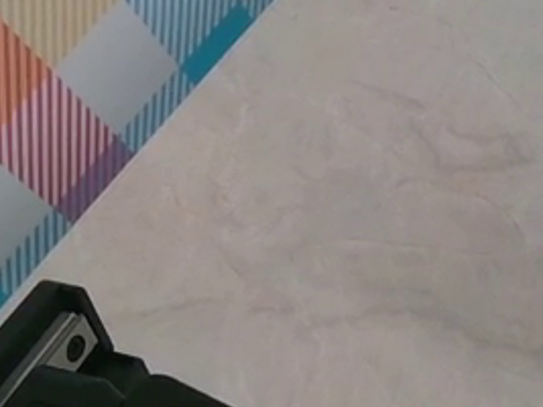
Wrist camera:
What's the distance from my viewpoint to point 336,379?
45.9 cm.

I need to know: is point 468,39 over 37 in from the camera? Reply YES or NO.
NO.

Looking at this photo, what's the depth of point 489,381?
41.0 cm.

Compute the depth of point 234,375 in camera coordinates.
50.0 cm.

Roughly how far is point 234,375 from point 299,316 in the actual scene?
5.6 cm.

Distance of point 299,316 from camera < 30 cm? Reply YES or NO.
NO.

